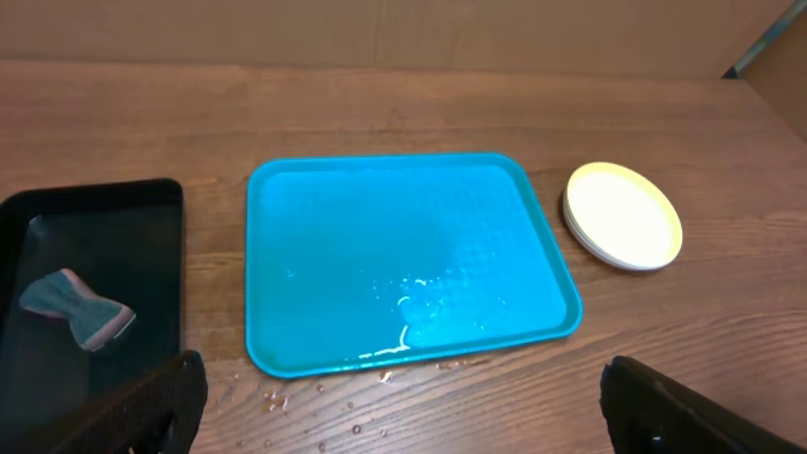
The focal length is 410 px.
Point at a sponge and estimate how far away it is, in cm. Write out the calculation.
Location: (76, 313)
Edge pixels: (34, 281), (121, 339)
Size in pixels = √((121 - 34)² + (339 - 281)²) = 105 px
True size ≈ 10.8 cm
Distance from the camera = focal length · true size / size in pixels = 410 · 10.8 / 105 = 42.2 cm
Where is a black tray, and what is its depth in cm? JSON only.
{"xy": [120, 240], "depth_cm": 48.7}
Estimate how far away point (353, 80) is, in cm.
72.3
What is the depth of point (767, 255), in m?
0.652
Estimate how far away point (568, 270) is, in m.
0.553
